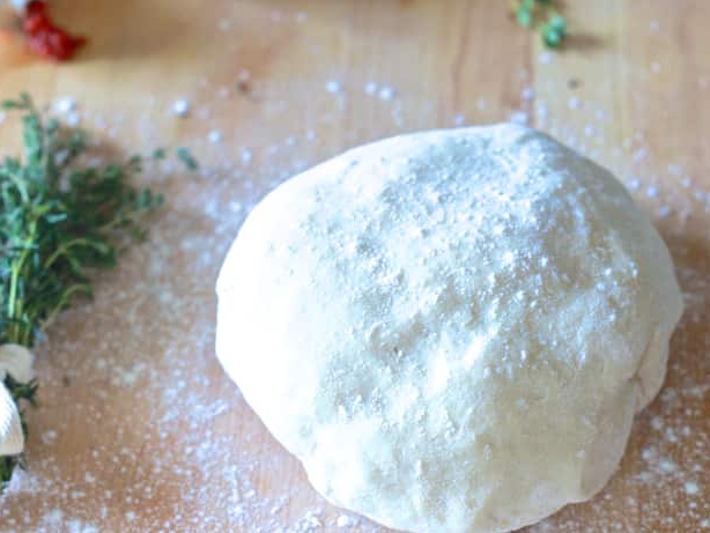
Work out how far the flour dusted dough is from the camera's viewpoint. Roughly is fine. -> It's roughly 64 cm from the lens.
